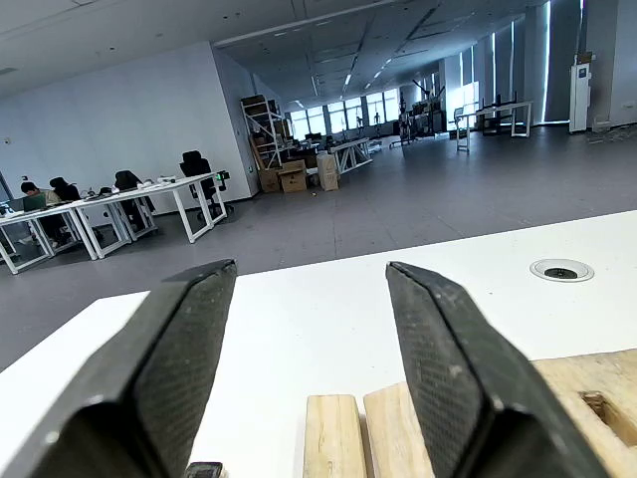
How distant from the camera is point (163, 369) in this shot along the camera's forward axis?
58mm

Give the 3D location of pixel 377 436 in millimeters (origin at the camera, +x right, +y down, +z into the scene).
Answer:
(36, 113, 187)

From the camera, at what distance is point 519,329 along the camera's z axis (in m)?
0.278

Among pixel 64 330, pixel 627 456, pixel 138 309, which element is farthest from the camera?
pixel 64 330

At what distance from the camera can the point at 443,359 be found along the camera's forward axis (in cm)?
6.2

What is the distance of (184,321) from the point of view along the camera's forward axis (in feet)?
0.219

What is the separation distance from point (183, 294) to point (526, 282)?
0.381m

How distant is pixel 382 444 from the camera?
18.2 cm

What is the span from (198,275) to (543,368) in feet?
0.763

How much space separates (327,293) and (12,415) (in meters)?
0.359

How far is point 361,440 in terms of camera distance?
0.188 m

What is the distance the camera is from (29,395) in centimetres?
32.4

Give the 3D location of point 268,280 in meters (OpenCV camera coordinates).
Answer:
(-0.081, 0.041, 0.478)

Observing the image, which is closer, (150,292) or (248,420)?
(150,292)

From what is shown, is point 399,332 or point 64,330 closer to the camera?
point 399,332

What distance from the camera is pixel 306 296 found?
0.409 m

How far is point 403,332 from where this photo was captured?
8.6 centimetres

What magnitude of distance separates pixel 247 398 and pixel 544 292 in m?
0.318

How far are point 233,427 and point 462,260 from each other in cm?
34.4

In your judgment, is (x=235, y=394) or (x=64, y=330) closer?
(x=235, y=394)

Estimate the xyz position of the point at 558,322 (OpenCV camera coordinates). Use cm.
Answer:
(22.0, 6.2, 27.6)

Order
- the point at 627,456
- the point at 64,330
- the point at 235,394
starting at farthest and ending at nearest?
the point at 64,330 > the point at 235,394 > the point at 627,456

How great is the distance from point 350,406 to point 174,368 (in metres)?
0.176
